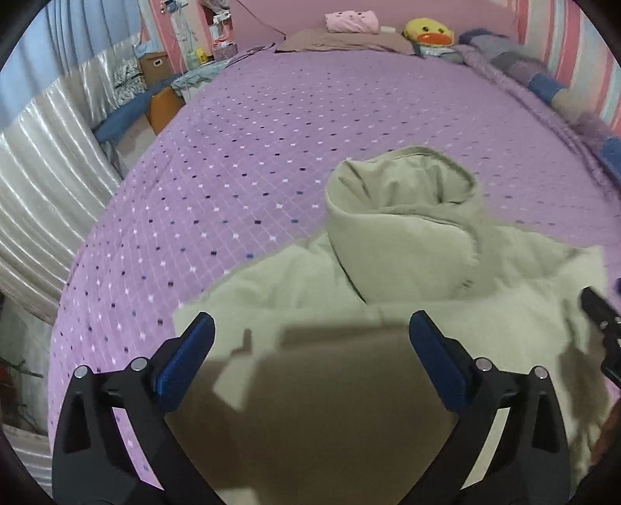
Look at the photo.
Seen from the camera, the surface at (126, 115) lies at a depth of 97.7 centimetres.
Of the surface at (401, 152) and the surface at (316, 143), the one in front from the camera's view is the surface at (401, 152).
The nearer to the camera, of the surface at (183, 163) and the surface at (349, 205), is the surface at (349, 205).
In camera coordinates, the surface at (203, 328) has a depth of 9.6 centimetres.
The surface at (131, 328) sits 25.2 centimetres from the camera.
